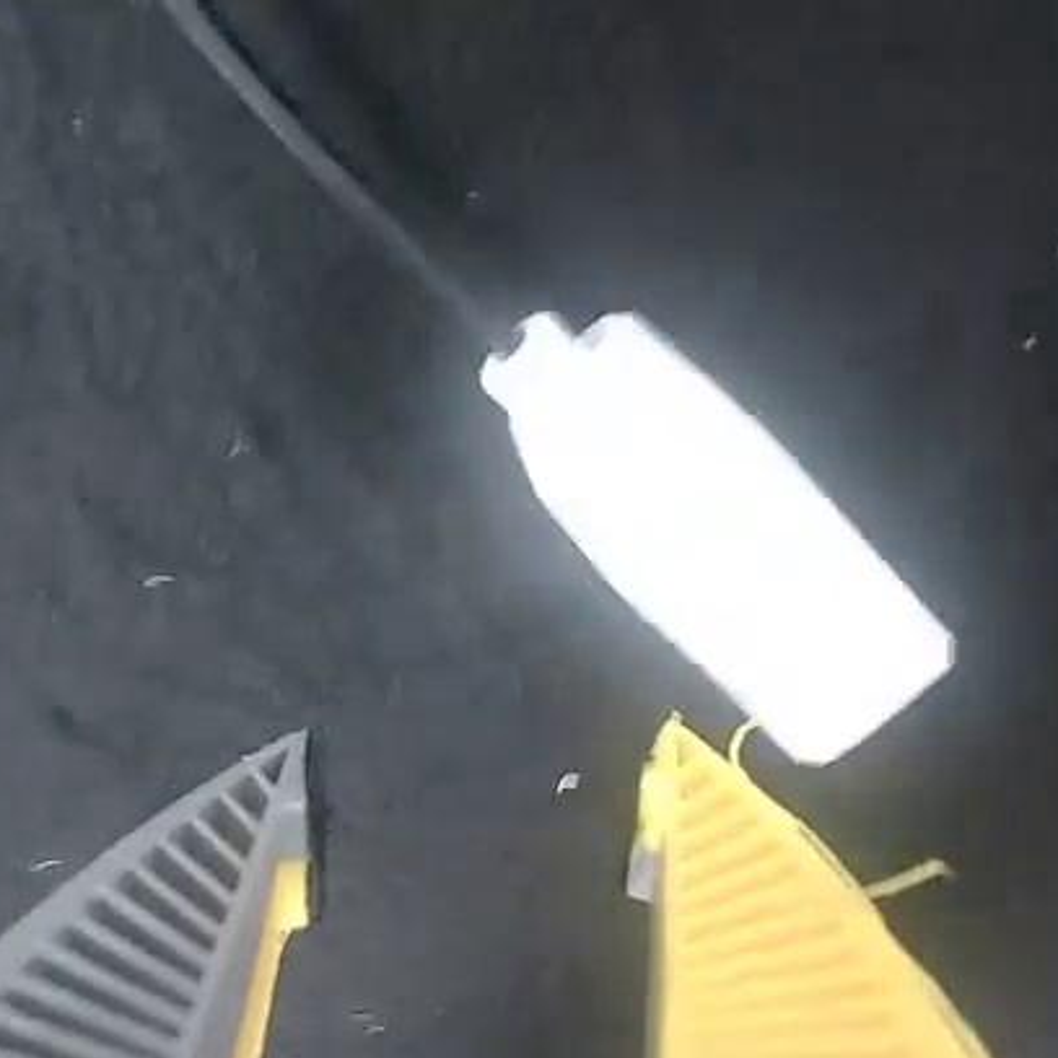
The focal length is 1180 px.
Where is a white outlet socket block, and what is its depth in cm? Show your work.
Location: (714, 532)
Opposite edges: (626, 603), (782, 447)
Size in pixels = √((782 − 626)² + (603 − 447)²) = 221 px
True size ≈ 2.8 cm
Depth = focal length × true size / size in pixels = 1180 × 2.8 / 221 = 15.0 cm
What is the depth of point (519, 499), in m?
0.152
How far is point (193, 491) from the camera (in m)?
0.150
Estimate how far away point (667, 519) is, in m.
0.150
